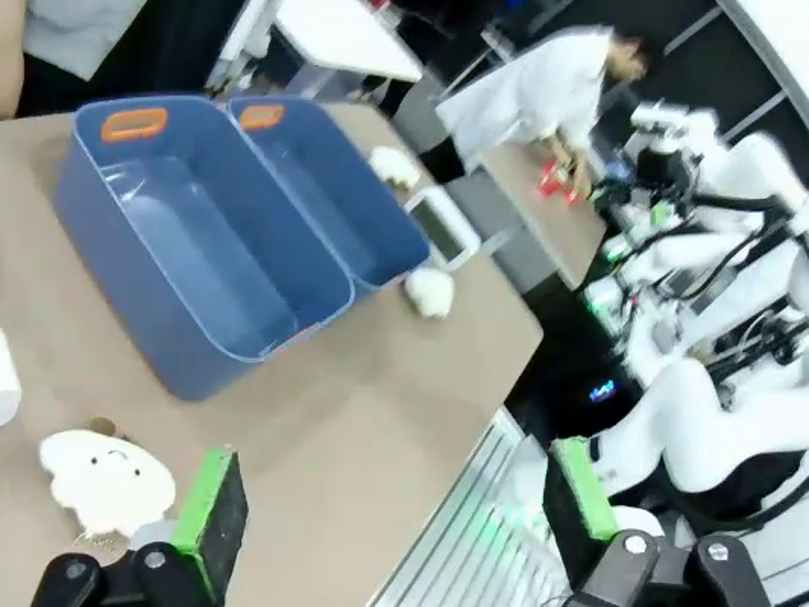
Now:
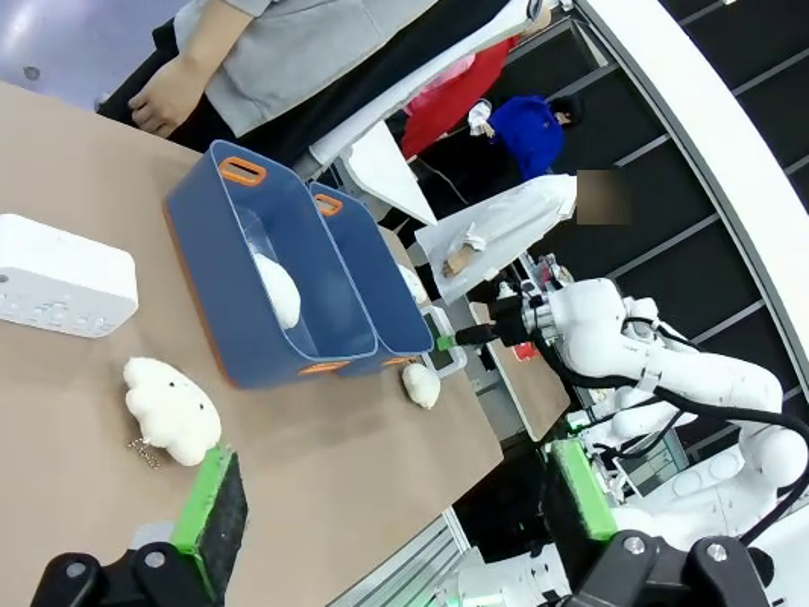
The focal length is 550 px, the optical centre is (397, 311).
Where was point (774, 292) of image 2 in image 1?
[794, 82]
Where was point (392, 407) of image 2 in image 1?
[399, 333]
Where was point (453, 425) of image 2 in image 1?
[475, 325]
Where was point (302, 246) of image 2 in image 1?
[239, 183]
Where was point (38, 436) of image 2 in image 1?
out of view
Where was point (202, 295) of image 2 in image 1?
[120, 303]
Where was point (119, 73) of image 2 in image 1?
hidden
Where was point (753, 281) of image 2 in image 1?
[770, 73]
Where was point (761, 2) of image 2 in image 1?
out of view
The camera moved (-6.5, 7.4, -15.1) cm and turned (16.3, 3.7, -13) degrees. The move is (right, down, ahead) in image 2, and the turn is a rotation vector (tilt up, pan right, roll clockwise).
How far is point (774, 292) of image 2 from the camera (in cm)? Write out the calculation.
In image 1: (794, 82)
Lens distortion: too large to triangulate
Estimated depth ≈ 355.4 cm
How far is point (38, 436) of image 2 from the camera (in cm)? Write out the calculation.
In image 1: out of view, so can't triangulate
Estimated depth ≈ 33.6 cm
